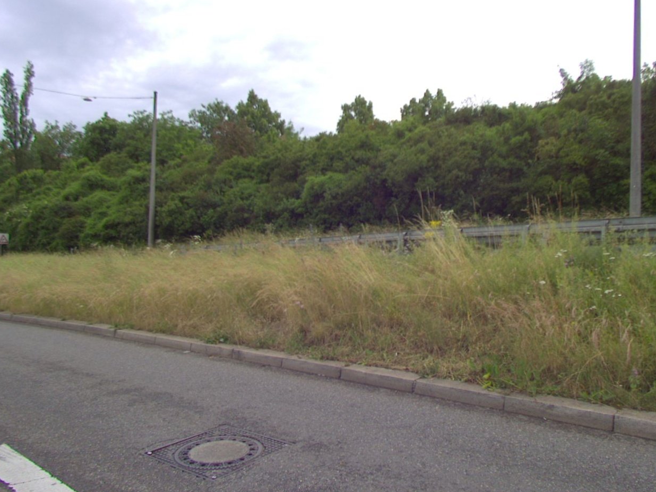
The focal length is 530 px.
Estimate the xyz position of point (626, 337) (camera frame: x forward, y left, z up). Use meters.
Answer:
(4.95, -2.86, -0.85)

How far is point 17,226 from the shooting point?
50.3 meters

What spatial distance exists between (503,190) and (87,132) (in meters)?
66.1

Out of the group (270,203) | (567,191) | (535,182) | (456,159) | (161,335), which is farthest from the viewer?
(270,203)

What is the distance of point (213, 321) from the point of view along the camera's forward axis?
880 centimetres

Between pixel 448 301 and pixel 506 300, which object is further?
pixel 448 301

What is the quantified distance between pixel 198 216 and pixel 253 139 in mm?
13809

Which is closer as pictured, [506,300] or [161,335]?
[506,300]

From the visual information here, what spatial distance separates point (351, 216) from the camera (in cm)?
3016

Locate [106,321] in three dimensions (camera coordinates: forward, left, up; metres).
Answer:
(10.59, 4.34, -1.45)

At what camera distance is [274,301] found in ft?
29.3

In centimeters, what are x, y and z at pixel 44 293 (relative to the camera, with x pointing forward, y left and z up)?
(1236, 645, -105)

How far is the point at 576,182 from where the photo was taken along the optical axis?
21.2 metres

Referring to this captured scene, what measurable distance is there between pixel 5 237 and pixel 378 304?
51113 millimetres

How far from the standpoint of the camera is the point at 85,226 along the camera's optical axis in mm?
44007

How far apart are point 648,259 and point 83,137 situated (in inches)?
3282

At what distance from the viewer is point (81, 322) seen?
434 inches

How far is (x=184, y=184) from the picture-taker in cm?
4239

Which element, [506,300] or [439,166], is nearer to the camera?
[506,300]

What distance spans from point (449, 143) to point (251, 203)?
13.4 metres

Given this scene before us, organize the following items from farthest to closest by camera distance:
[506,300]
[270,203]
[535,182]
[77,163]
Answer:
[77,163], [270,203], [535,182], [506,300]

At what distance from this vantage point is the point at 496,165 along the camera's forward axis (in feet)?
78.1

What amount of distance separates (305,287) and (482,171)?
18202mm
